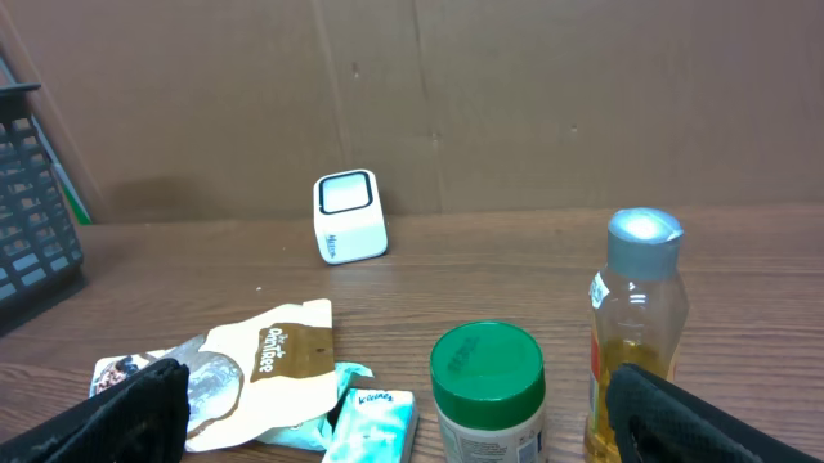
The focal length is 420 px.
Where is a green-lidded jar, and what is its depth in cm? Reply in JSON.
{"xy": [487, 358], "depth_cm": 24.2}
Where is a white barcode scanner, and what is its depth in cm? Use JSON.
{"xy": [350, 226], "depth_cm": 53.6}
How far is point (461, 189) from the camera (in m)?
0.630
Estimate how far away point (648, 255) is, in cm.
18.8
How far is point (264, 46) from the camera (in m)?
0.625
